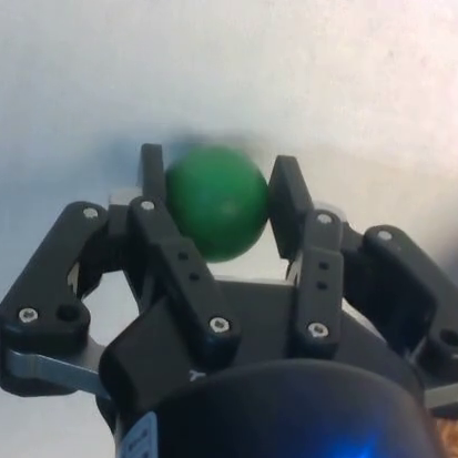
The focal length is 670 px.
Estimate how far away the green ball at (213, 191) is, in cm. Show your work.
True span: about 4.2 cm
Endpoints: (186, 155), (252, 243)
Span in pixels = sqrt((252 - 186)^2 + (243 - 155)^2) = 110 px
Distance from the camera = focal length * true span / span in pixels = 670 * 4.2 / 110 = 25.6 cm
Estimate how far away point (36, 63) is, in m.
0.26
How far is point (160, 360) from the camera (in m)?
0.14
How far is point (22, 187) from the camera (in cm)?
29.4
